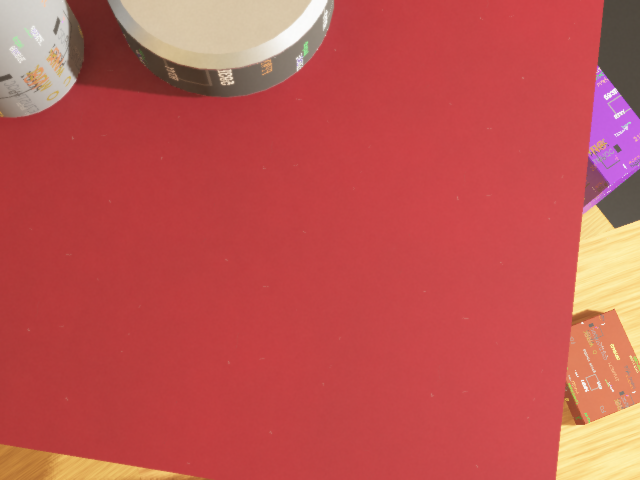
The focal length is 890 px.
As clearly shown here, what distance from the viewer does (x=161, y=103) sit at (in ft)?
1.128

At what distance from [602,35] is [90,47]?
1561mm

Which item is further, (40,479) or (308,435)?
(40,479)

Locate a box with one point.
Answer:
(600,369)

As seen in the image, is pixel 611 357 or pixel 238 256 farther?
pixel 611 357

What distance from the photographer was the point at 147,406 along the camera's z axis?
319mm

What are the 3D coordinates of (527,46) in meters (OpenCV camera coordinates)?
(0.081, -0.076, 0.350)

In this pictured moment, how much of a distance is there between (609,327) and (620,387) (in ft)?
0.180

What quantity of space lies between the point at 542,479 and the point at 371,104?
0.152 meters

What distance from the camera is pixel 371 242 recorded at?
0.333 m

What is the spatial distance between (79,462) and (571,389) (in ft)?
1.492

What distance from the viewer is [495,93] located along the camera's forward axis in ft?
1.134

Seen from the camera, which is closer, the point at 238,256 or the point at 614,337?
the point at 238,256

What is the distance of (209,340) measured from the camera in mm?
324

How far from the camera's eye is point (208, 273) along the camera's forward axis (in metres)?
0.330

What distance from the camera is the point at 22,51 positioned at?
0.296m

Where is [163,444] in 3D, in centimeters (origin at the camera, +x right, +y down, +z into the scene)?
(-5.5, 7.2, 31.7)

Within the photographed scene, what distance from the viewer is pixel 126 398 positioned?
320mm
